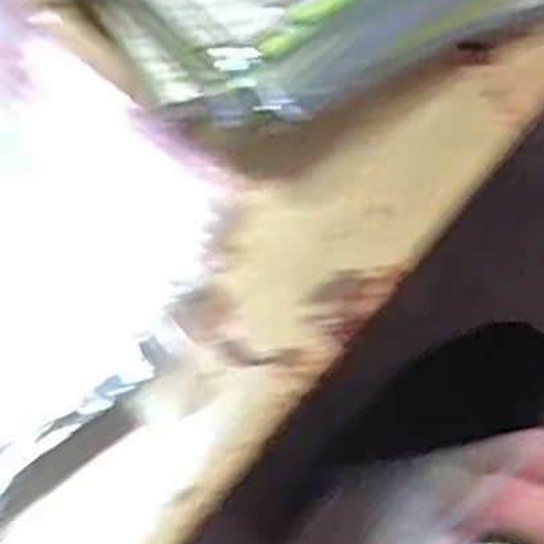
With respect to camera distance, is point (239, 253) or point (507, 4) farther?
point (507, 4)

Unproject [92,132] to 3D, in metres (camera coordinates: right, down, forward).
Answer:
(-0.070, -0.055, 0.353)

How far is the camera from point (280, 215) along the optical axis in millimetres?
363

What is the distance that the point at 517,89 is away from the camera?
400mm

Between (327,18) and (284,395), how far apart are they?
0.143 m

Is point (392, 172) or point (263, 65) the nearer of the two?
point (263, 65)

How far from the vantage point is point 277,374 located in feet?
1.093

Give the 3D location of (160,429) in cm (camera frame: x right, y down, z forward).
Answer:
(-3.9, 5.4, 31.9)

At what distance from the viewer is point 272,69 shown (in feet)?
1.131

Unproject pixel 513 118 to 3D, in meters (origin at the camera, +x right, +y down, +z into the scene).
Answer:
(0.102, -0.065, 0.392)

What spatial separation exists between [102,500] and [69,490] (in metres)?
0.012

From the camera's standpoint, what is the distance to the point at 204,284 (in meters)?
0.339

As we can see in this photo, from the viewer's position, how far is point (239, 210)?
356 millimetres

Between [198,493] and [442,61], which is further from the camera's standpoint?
[442,61]

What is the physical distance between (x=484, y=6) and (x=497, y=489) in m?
0.204

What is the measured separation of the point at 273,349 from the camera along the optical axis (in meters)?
0.338

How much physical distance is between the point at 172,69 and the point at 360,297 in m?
0.118

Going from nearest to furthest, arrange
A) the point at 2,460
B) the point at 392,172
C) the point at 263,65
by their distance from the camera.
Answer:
the point at 2,460
the point at 263,65
the point at 392,172

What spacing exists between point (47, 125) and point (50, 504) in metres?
0.142

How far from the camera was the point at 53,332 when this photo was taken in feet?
1.067

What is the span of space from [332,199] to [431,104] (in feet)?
0.213

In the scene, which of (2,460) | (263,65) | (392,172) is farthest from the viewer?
(392,172)

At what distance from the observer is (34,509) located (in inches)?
12.02
